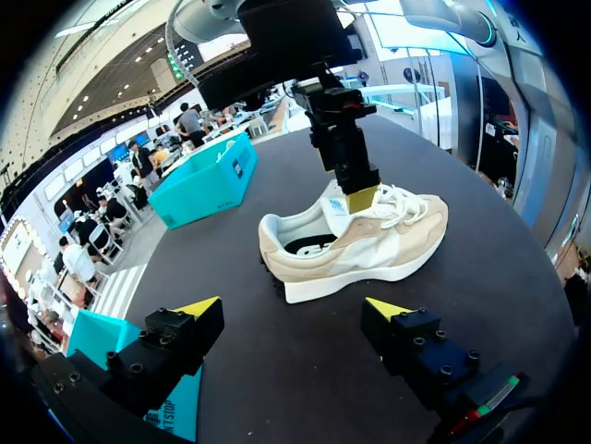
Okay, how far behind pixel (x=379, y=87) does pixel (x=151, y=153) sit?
~2.30 metres
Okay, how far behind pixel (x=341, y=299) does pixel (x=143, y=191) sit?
~3.64 metres
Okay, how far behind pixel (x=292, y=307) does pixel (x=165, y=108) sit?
~5.17 metres
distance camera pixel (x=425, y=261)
~0.22 metres
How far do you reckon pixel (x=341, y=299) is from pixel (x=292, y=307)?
~0.07 metres
